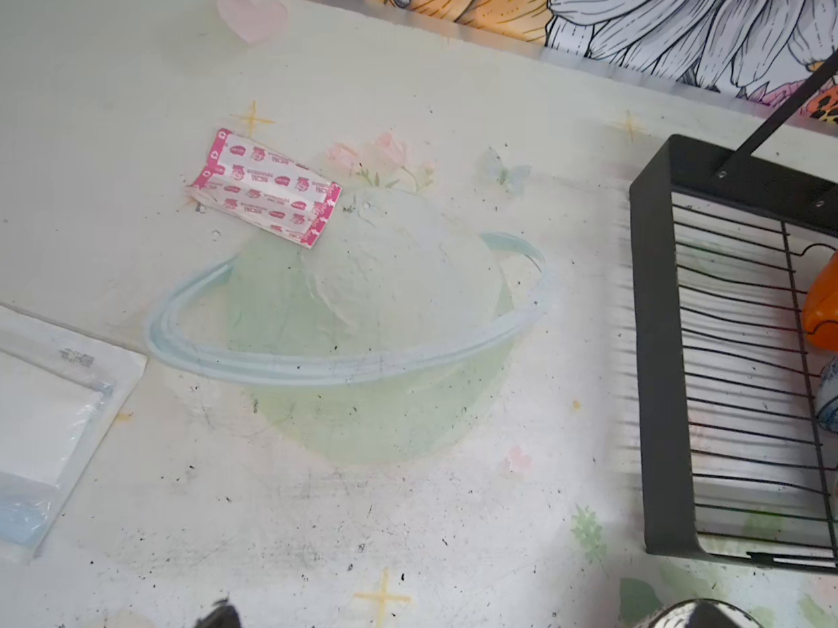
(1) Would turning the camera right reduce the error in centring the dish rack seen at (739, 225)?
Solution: yes
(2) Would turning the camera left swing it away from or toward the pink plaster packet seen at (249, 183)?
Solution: toward
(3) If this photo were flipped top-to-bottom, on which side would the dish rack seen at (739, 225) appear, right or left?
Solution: right
